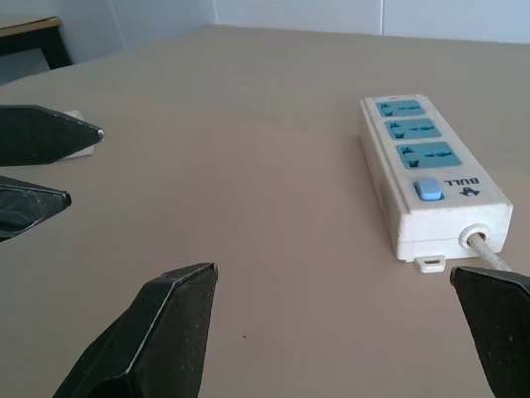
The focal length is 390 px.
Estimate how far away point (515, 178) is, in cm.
30.1
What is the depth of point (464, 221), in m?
0.213
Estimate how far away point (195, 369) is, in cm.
8.3
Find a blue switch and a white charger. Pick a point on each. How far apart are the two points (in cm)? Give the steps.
Blue switch: pixel (428, 188), depth ≈ 21.9 cm
White charger: pixel (443, 207), depth ≈ 21.0 cm
Offset in the image plane ≈ 1.3 cm
Depth offset = 21.9 - 21.0 = 0.9 cm
Straight-line distance = √(offset in the image plane² + depth offset²) = √(1.3² + 0.9²) = 1.6 cm
